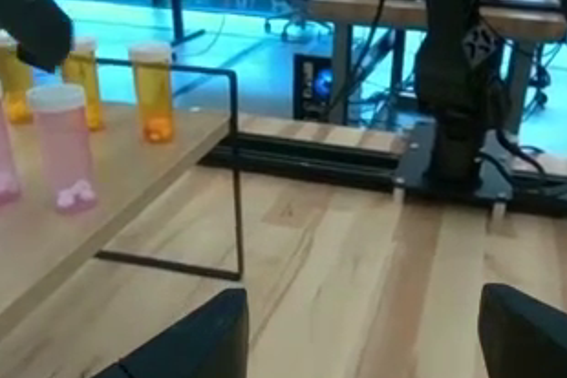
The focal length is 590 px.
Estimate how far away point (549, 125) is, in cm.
293.7
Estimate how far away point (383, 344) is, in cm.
44.2
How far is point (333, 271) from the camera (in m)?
0.528
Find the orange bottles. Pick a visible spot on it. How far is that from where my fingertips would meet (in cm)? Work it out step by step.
Where the fingertips would meet: pixel (364, 313), depth ≈ 11.0 cm
Orange bottles: pixel (154, 92), depth ≈ 38.3 cm
Ahead = object depth - fingertip depth = 38.3 - 11.0 = 27.3 cm
Right of the fingertips ≈ -11.1 cm
Down from the fingertips ≈ -9.6 cm
Distance = sqrt(ahead^2 + right^2 + down^2) = sqrt(27.3^2 + (-11.1)^2 + (-9.6)^2) = 31.0 cm
